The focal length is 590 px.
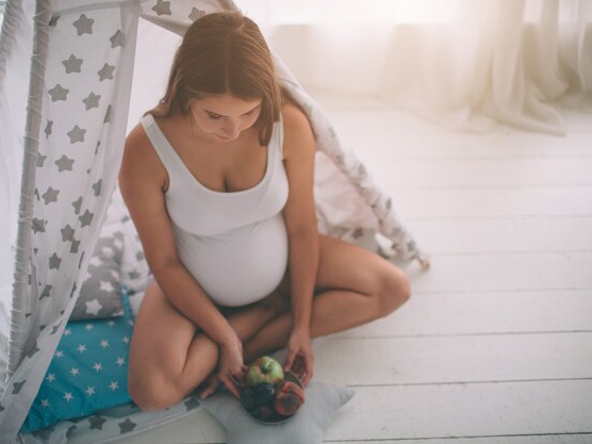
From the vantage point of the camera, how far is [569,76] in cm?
211

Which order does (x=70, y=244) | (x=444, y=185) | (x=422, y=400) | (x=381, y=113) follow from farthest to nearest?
(x=381, y=113), (x=444, y=185), (x=422, y=400), (x=70, y=244)

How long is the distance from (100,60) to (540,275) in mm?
1191

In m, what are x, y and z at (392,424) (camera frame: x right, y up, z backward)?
(0.19, -0.41, -1.20)

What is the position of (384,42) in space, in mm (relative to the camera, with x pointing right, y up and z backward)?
(308, 624, -2055)

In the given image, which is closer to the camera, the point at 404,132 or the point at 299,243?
the point at 299,243

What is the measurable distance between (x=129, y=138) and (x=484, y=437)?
35.3 inches

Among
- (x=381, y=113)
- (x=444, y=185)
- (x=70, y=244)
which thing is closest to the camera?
(x=70, y=244)

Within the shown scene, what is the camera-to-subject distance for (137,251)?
1541mm

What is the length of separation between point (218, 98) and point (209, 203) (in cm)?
24

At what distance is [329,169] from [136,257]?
55cm

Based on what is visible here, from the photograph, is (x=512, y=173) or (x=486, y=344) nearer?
(x=486, y=344)

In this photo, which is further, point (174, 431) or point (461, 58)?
point (461, 58)

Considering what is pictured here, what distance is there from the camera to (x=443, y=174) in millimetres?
1875

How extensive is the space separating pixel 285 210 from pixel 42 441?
0.66 meters

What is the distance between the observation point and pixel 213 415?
120 cm

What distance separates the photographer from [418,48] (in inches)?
82.0

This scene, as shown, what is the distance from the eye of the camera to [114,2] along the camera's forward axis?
892mm

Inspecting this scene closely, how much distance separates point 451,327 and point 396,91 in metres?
1.08

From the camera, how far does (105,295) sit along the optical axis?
137 centimetres

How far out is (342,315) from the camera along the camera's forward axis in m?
1.31

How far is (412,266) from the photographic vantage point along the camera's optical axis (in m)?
1.58

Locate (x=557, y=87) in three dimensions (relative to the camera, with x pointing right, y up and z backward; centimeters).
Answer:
(91, 47, -208)
